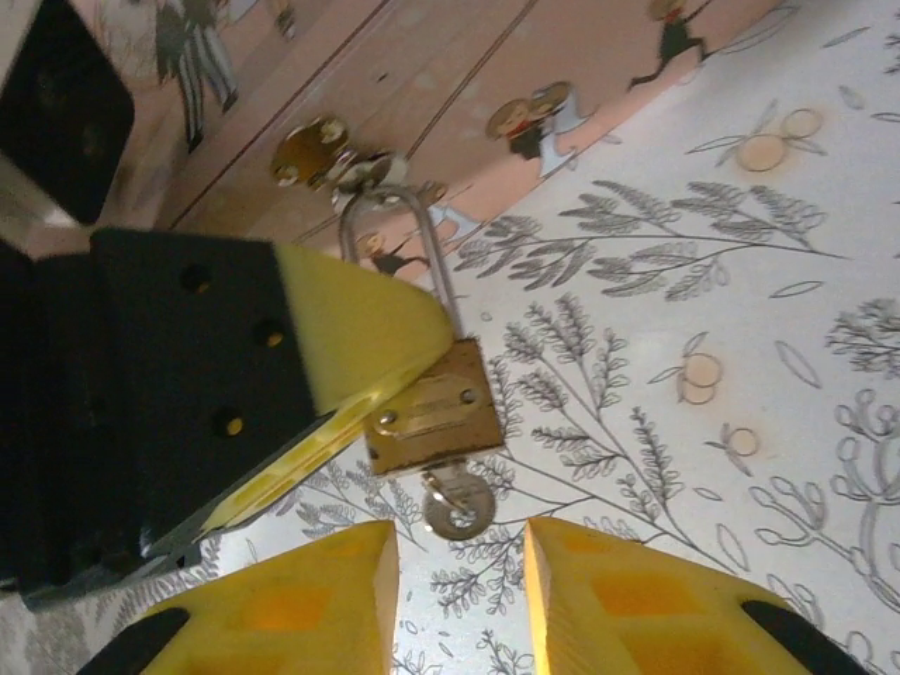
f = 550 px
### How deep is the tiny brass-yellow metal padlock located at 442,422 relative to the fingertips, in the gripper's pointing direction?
Around 0.030 m.

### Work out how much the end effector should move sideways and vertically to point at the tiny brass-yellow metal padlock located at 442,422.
Left: 0.003 m, then up: 0.005 m.

